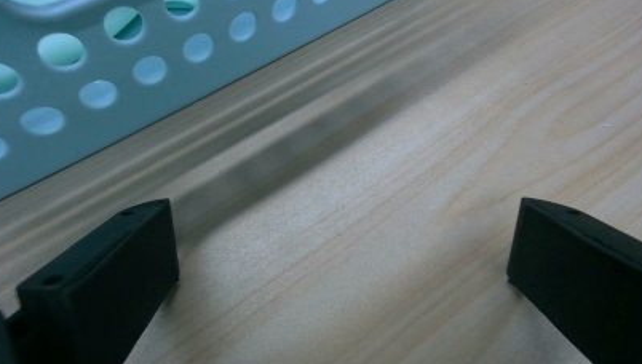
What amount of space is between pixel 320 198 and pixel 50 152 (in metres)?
0.079

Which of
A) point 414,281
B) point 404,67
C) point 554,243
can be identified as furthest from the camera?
point 404,67

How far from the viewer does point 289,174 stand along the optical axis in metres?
0.109

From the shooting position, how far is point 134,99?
0.332 feet

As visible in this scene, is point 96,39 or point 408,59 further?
point 408,59

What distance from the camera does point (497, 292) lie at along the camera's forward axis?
0.095m

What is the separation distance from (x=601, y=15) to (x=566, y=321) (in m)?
0.137

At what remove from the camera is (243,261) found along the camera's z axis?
3.82 inches

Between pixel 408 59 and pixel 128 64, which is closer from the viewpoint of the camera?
pixel 128 64

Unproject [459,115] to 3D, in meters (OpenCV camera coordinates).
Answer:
(0.047, -0.023, 0.120)

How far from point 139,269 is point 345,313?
5.2cm

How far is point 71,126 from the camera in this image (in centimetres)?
9.5

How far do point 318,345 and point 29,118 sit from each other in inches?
3.67

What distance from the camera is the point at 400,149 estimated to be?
0.373 feet

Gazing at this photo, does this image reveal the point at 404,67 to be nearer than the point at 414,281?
No

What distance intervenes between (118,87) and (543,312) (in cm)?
11.9

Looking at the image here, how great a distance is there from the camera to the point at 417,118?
119 millimetres

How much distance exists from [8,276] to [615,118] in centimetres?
19.7

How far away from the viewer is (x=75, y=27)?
0.075 meters

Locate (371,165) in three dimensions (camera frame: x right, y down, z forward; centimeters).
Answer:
(1.6, -0.5, 11.1)

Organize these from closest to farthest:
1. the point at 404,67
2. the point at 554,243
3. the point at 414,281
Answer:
the point at 554,243 → the point at 414,281 → the point at 404,67

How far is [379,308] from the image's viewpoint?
9.2 cm

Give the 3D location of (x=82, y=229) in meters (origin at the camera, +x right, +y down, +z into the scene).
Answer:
(-0.070, 0.014, 0.100)
